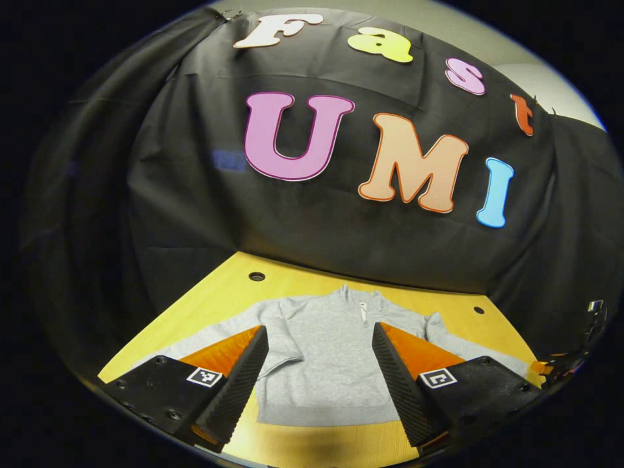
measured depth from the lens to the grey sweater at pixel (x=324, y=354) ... 37.1 cm.
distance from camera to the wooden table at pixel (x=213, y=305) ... 45.7 cm.
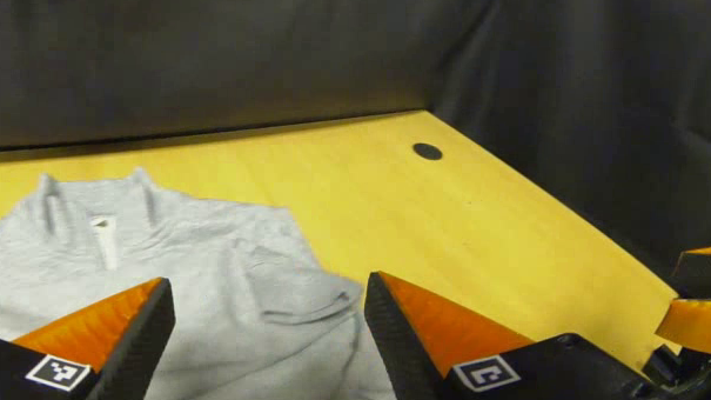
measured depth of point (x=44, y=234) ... 25.4 cm.
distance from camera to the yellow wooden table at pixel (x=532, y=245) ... 45.9 cm.
